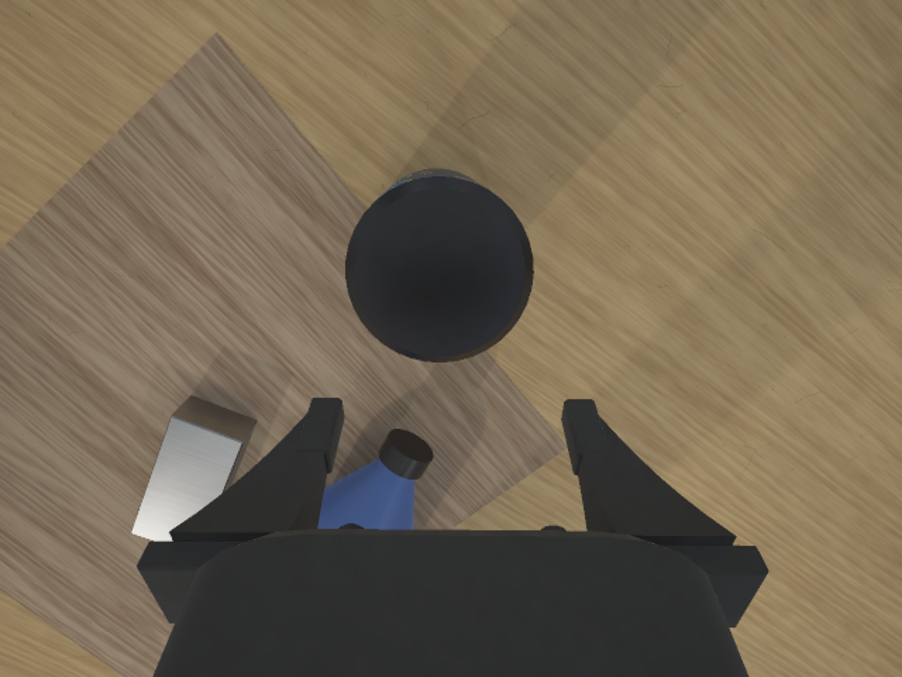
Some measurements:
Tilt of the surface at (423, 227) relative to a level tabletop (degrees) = 0
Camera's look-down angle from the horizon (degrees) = 71
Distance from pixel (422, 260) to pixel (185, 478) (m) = 0.221
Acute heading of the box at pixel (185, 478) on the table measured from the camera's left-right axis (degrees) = 65
